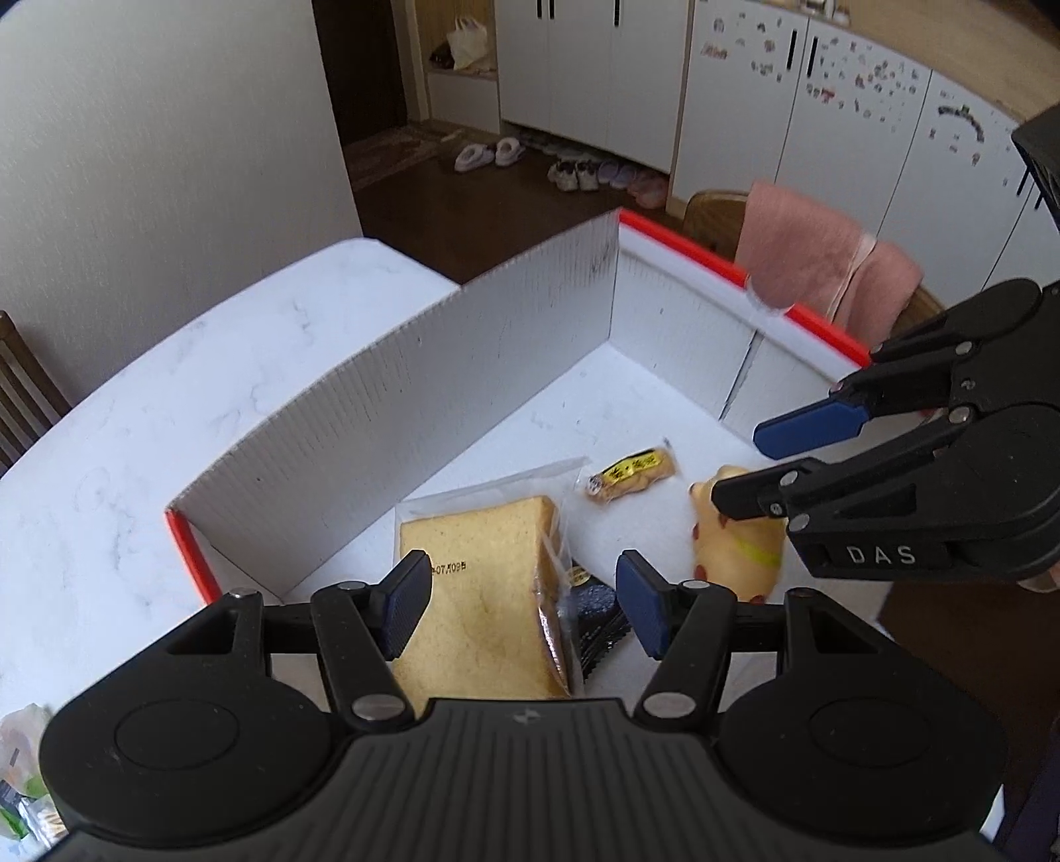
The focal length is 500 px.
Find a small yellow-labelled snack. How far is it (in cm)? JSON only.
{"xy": [630, 475], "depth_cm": 26.5}
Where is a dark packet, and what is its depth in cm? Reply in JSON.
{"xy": [596, 613], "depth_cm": 21.1}
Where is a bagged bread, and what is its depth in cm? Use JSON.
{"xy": [483, 597], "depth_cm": 20.1}
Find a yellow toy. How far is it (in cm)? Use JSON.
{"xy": [736, 550], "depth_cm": 21.2}
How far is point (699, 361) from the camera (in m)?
0.288
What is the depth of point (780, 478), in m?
0.154
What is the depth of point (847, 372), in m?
0.206
